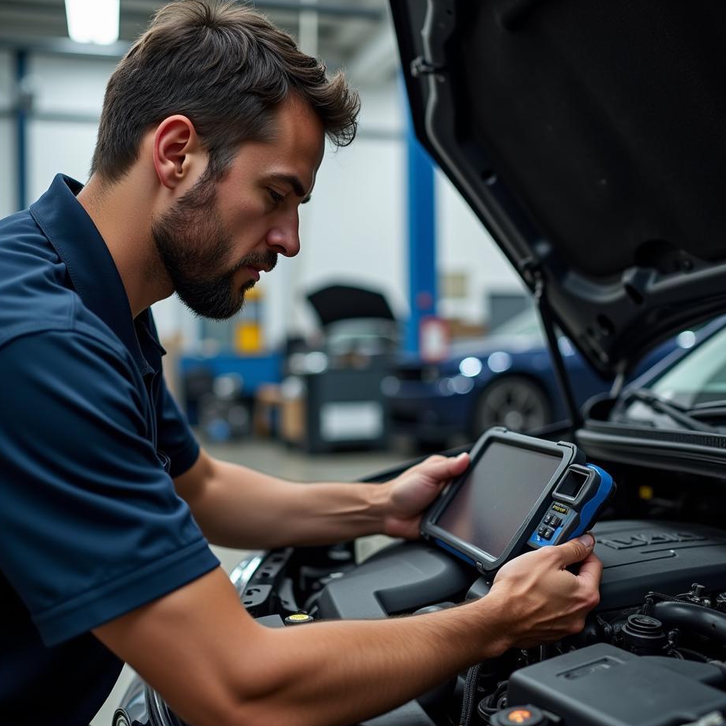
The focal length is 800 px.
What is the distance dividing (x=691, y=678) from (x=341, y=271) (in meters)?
12.2

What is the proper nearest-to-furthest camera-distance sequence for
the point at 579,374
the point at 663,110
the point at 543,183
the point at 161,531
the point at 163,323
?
the point at 161,531 → the point at 663,110 → the point at 543,183 → the point at 579,374 → the point at 163,323

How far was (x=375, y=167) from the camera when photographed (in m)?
13.1

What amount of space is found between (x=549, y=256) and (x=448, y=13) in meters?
0.58

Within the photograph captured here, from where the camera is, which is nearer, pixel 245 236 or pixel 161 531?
pixel 161 531

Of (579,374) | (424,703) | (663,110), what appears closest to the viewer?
(424,703)

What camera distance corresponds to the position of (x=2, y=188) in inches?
464

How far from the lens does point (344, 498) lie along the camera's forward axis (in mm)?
1665

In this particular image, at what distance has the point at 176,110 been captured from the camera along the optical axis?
114cm

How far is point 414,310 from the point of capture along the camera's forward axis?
7833mm

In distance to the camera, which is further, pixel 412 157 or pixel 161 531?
pixel 412 157

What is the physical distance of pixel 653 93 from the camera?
1.33 meters

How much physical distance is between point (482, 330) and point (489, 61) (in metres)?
8.98

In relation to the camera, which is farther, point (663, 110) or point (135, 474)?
point (663, 110)

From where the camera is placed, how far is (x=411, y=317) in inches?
311

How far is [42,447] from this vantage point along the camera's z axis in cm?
84

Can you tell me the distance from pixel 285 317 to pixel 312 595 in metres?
11.2

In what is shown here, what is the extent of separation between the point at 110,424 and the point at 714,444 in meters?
0.98

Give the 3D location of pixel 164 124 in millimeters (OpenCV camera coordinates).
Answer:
(-274, -328, 1112)

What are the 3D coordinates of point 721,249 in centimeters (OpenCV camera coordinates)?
(66, -21, 148)

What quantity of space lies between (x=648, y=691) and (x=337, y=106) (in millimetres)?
912

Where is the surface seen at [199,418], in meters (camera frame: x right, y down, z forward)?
(-1.91, 0.65, 9.41)

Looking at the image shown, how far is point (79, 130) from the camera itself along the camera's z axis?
12.1 meters
